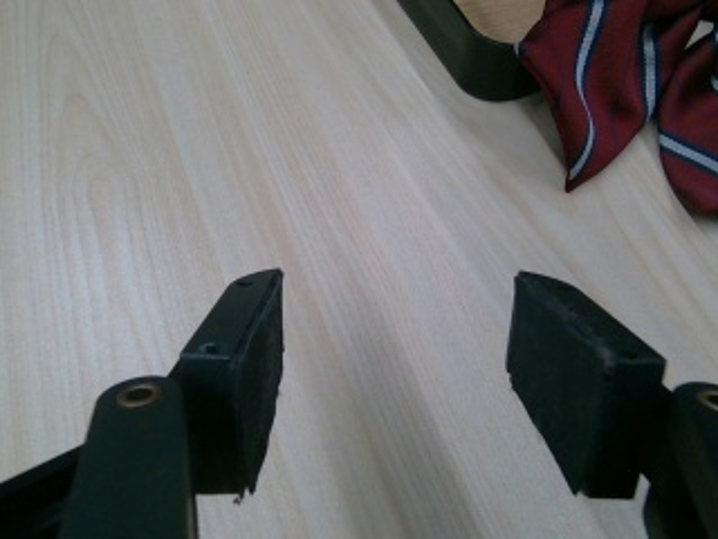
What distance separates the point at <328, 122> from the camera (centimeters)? 21 cm.
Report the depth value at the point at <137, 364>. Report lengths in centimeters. 16 cm.
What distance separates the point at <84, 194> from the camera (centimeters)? 20 cm.
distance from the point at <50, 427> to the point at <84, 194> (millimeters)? 92 mm.
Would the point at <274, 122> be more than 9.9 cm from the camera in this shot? Yes.
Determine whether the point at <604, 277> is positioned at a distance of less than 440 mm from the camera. Yes.
